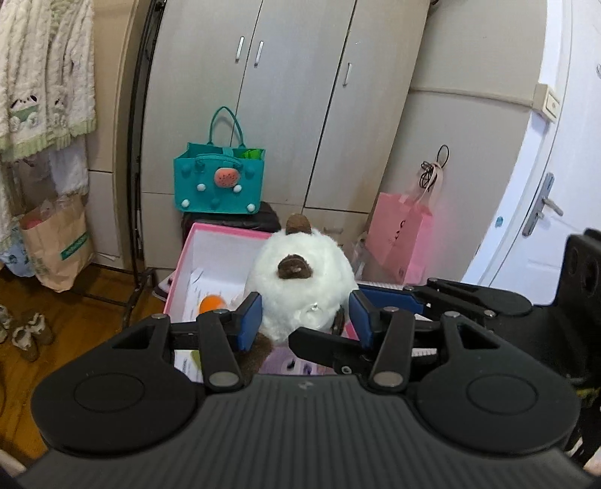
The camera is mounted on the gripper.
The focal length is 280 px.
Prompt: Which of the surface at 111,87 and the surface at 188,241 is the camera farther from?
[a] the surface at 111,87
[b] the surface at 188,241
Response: a

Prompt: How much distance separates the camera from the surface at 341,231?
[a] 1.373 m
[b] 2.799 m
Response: a

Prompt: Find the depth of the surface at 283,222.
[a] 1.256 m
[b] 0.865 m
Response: a

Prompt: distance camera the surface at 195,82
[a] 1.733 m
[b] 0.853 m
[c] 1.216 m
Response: b

